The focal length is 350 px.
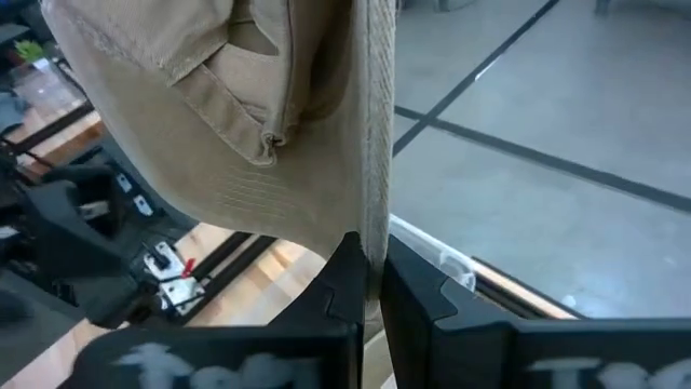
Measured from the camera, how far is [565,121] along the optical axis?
1.79 m

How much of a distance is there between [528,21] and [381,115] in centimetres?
302.3

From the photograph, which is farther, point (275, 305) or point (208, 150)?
point (275, 305)

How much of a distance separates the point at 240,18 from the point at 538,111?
2064mm

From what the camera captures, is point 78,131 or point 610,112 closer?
point 78,131

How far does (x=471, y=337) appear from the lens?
4.7cm

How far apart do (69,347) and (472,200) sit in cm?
149.3

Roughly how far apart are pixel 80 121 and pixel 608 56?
8.883ft

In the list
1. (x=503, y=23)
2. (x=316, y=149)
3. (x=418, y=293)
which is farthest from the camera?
(x=503, y=23)

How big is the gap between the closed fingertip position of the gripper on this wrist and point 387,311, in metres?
0.02

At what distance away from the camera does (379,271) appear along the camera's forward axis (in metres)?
0.09

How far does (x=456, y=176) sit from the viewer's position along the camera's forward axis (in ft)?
5.70

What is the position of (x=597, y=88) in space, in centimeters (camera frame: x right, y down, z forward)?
(137.9, -58.0, 188.5)

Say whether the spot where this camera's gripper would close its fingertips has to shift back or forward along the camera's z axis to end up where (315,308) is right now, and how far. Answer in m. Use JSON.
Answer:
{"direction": "back", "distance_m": 0.047}

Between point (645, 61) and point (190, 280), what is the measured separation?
8.213 ft

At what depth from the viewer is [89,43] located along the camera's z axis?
168mm

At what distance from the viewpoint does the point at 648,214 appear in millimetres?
1359

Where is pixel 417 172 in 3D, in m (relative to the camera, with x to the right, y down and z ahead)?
(0.384, -0.117, 1.829)

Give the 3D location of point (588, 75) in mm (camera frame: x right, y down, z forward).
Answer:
(1390, -678, 1966)

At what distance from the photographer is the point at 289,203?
0.19 metres

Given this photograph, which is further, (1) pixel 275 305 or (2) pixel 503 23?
(2) pixel 503 23

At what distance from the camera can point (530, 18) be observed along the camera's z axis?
2.52 meters

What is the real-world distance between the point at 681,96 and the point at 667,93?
0.06 meters

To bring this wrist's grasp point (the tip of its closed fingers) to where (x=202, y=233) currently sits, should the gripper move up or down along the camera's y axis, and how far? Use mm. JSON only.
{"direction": "down", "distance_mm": 64}

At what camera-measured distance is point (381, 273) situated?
0.09m

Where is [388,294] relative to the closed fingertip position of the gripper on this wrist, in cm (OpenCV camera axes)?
(0.1, 0.7, -2.0)

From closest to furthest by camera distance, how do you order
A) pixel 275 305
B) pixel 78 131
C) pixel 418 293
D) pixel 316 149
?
pixel 418 293, pixel 316 149, pixel 275 305, pixel 78 131
